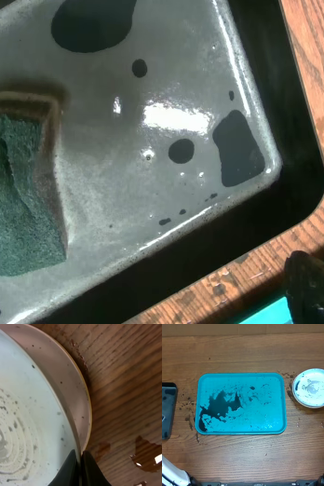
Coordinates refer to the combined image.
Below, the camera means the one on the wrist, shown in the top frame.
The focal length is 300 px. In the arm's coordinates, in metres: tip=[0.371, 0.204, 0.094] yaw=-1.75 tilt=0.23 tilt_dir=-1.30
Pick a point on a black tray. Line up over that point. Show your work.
Black tray: pixel (146, 166)
Where the gripper would land: (104, 159)
Gap right in the image ≈ 0.026 m
Gap up in the image ≈ -0.007 m
Image right, in the arm's axes = (cos(yaw), sin(yaw)) = (cos(-1.75), sin(-1.75)) = (-0.178, -0.984)
Image up, in the arm's axes = (-sin(yaw), cos(yaw)) = (0.984, -0.178)
Move = gap right * image right + gap up * image up = 0.026 * (-0.178, -0.984) + (-0.007) * (0.984, -0.178) = (-0.012, -0.024) m
Target = tip + move = (0.371, 0.204) + (-0.012, -0.024) = (0.359, 0.180) m
Distance to move = sqrt((-0.012)^2 + (-0.024)^2) = 0.027 m
Lined up before moving (within 0.02 m)? 0.027 >= 0.02, so no
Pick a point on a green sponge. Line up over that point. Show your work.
Green sponge: pixel (11, 194)
Where the gripper would land: (104, 159)
Gap right in the image ≈ -0.049 m
Gap up in the image ≈ -0.005 m
Image right, in the arm's axes = (cos(yaw), sin(yaw)) = (cos(-1.75), sin(-1.75)) = (-0.178, -0.984)
Image up, in the arm's axes = (-sin(yaw), cos(yaw)) = (0.984, -0.178)
Move = gap right * image right + gap up * image up = -0.049 * (-0.178, -0.984) + (-0.005) * (0.984, -0.178) = (0.004, 0.049) m
Target = tip + move = (0.371, 0.204) + (0.004, 0.049) = (0.375, 0.253) m
Distance to move = sqrt(0.004^2 + 0.049^2) = 0.049 m
Lined up before moving (within 0.02 m)? 0.049 >= 0.02, so no
